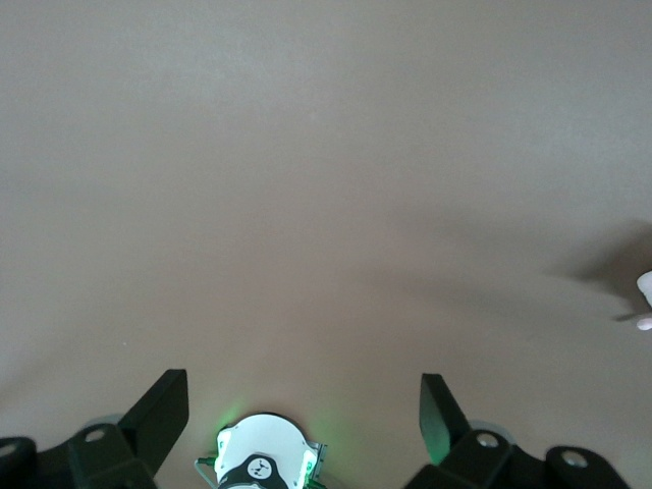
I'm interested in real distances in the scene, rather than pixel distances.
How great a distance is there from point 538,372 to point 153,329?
0.65 metres

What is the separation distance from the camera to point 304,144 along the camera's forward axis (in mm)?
569

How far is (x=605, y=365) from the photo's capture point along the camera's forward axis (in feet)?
2.05

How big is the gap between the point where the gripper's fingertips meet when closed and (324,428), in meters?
0.60

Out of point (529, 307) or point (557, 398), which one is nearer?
point (529, 307)

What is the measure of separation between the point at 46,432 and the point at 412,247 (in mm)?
778

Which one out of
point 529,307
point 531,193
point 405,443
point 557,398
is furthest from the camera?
point 405,443

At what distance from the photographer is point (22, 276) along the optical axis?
665 mm

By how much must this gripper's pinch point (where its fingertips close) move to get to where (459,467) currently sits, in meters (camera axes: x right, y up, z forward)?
(0.042, 0.009, -0.069)

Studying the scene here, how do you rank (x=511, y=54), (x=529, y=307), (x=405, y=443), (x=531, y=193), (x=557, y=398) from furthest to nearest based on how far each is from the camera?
(x=405, y=443) → (x=557, y=398) → (x=529, y=307) → (x=531, y=193) → (x=511, y=54)

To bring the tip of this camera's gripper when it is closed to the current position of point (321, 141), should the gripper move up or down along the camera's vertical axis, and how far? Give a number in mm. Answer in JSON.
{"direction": "up", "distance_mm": 217}

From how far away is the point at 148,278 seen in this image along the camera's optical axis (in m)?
0.65

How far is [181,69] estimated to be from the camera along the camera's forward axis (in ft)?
1.81

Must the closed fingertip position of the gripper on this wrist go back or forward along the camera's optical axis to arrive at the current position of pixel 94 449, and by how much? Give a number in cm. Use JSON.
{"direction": "back", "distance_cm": 6.3}

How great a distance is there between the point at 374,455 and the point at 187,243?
19.60 inches

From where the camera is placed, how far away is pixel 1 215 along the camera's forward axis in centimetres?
63.7

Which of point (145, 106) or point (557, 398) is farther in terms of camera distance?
point (557, 398)

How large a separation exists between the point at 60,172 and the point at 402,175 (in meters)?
0.53

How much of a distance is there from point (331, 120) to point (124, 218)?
1.178ft

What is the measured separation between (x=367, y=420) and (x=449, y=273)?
0.30m

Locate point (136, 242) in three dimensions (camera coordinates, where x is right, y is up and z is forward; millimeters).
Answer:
(-310, 9, 632)

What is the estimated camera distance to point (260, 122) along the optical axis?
1.855 ft

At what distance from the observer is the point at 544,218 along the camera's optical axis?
57.1cm

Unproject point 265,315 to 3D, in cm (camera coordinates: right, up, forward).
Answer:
(-10.5, -10.9, 65.1)

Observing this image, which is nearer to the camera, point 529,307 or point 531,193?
point 531,193

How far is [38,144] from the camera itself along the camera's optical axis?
0.60 m

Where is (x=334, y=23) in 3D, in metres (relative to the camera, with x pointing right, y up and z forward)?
(0.008, 0.299, 0.522)
